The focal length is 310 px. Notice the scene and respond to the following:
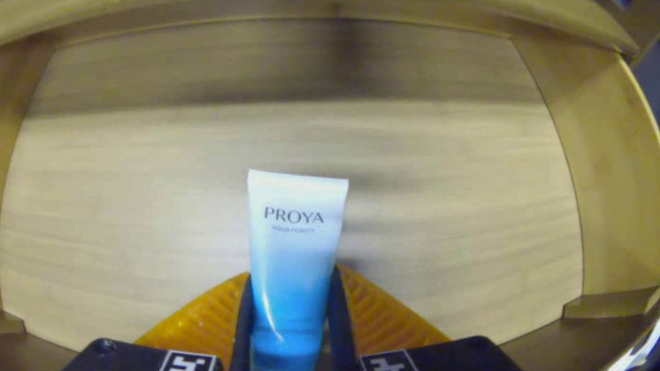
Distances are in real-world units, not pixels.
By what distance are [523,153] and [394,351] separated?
191 mm

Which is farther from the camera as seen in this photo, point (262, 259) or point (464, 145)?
point (464, 145)

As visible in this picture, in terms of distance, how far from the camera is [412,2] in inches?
8.16

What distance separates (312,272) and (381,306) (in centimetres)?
3.3

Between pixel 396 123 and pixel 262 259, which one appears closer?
pixel 262 259

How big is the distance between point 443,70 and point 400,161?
101mm

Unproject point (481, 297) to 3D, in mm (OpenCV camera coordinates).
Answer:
(90, 78, 154)

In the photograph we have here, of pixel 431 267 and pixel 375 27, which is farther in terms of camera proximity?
pixel 375 27

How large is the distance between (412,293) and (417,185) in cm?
7.0

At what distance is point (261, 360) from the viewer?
0.368 ft

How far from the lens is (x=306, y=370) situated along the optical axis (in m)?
0.115

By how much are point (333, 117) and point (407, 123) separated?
47 mm

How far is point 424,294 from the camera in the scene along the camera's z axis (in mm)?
153

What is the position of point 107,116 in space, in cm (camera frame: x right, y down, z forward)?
(-15.2, -5.1, 16.7)

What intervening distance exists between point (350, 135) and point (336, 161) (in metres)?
0.021

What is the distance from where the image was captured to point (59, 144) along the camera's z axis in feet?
0.512

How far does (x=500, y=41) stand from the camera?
0.784 ft

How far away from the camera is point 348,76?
0.196 meters

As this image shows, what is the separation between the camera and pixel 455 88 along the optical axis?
20.5 cm

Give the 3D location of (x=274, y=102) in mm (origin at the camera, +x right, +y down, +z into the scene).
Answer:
(-34, -59, 182)

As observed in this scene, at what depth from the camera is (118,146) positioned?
0.526 feet
